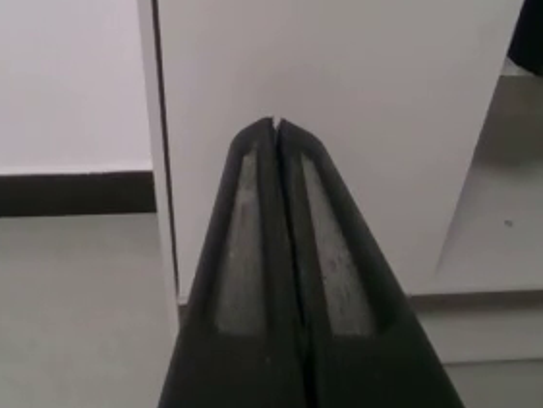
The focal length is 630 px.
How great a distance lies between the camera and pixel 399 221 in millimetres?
606

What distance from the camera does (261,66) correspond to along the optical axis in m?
0.466

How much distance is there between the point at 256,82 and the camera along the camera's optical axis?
1.557ft

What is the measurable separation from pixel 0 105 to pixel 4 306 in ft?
0.855

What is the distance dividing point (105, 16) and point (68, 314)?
0.377 m

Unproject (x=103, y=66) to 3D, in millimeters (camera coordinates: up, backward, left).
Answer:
(170, -754, 211)

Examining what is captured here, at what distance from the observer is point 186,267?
1.939ft

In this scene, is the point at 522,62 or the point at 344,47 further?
the point at 522,62

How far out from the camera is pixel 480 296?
85.0cm

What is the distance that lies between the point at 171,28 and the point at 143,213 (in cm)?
49.6

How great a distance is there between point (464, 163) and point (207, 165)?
0.229m

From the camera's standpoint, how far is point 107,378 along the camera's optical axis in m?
0.744

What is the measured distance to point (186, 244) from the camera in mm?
579

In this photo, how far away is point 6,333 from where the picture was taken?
0.768 m

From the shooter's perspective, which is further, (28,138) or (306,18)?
(28,138)

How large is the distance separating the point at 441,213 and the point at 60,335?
48.2 centimetres

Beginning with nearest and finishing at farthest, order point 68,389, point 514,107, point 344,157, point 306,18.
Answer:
point 306,18, point 344,157, point 68,389, point 514,107

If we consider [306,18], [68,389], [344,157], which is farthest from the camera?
[68,389]

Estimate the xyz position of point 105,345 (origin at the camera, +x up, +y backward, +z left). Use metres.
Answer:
(-0.175, -0.771, 0.209)

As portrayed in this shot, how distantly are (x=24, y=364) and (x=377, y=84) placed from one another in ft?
1.782

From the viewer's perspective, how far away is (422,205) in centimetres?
59.7

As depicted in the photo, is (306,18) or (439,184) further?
(439,184)

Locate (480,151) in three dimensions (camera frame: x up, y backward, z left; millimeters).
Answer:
(69, -840, -271)
